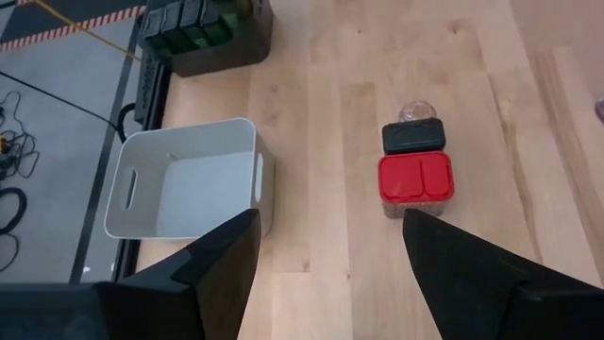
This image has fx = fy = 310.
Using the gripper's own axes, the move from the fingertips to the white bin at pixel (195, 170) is 172 mm to the left, 95 mm down and 326 mm forward.
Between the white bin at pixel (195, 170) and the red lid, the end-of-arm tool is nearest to the red lid.
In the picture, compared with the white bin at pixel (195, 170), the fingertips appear lower.
